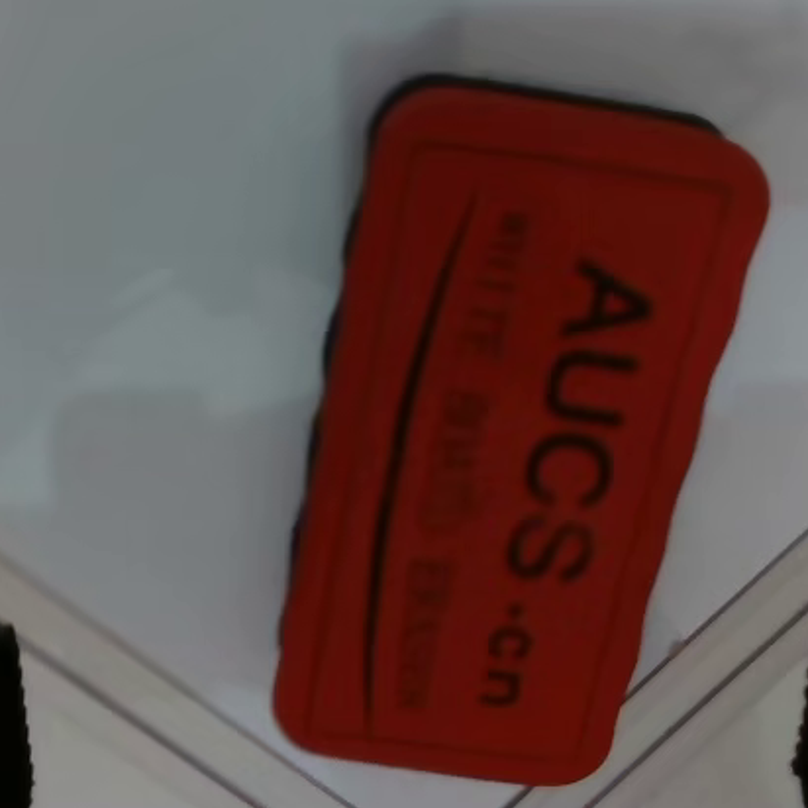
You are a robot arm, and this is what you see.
- Looking at the eraser, how wide is it?
- 55 mm
- At what distance from the camera does the eraser appear?
- 176 mm
- How long is the eraser from one end to the other?
- 110 mm
